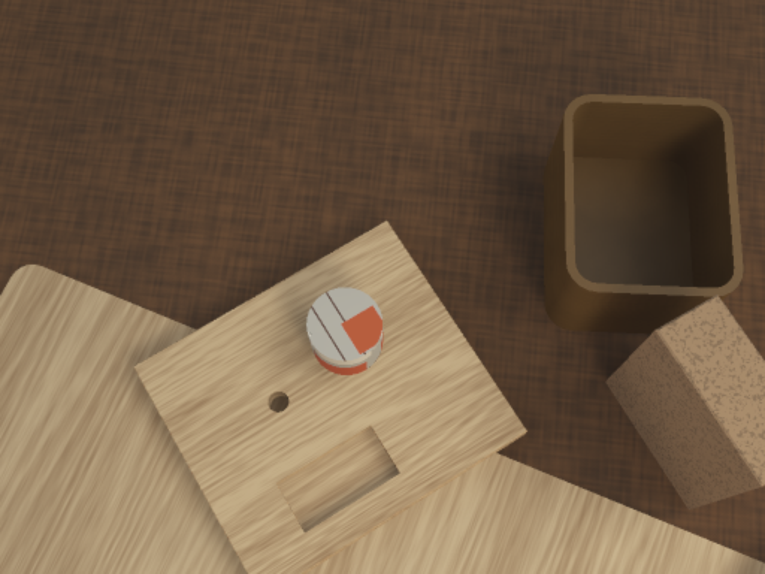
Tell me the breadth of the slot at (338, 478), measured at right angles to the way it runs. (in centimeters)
2.6
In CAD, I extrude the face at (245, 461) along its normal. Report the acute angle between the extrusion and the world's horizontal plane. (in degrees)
90
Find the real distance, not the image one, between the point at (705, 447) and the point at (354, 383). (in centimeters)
15.7
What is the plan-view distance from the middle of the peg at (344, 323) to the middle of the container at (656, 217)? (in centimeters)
14.7
